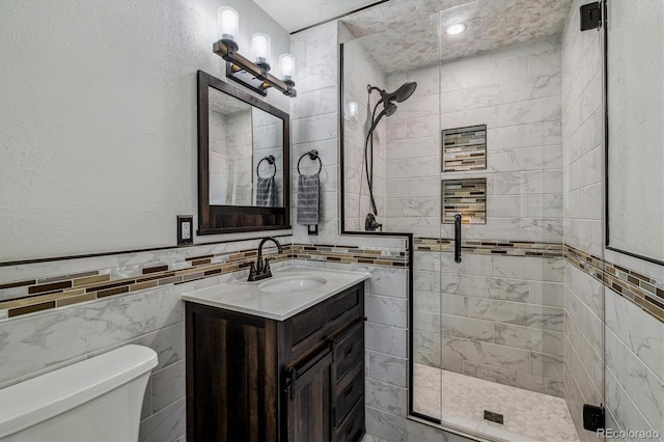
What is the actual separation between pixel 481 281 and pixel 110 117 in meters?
2.31

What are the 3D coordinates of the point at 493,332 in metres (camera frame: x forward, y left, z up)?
(2.10, -1.16, -0.80)

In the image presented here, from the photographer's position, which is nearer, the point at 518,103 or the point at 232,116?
the point at 232,116

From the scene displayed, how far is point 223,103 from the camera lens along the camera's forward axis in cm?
150

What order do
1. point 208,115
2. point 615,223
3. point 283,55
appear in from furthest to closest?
1. point 283,55
2. point 208,115
3. point 615,223

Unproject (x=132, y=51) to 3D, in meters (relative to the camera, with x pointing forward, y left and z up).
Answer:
(1.12, 0.77, 0.65)

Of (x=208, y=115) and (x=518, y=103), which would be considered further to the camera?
(x=518, y=103)

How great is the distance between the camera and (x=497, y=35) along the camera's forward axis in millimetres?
1930

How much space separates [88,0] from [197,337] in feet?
4.36

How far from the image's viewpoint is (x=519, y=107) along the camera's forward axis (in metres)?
2.00

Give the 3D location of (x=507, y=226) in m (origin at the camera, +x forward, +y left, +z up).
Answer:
(2.04, -1.23, -0.04)

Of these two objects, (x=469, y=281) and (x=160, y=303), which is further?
(x=469, y=281)

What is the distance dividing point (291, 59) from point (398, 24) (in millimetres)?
732

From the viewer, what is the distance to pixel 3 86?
0.83 metres

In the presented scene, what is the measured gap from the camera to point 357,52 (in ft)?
6.53

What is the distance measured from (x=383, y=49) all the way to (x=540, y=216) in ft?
5.10

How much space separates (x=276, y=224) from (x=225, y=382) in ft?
3.06

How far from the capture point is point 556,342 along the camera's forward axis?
1935 millimetres

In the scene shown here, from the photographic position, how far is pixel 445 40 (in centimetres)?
195

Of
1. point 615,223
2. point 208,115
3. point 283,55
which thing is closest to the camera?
point 615,223

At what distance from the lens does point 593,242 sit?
4.36ft

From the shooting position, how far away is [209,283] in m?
1.42

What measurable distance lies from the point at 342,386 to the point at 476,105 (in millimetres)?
2041
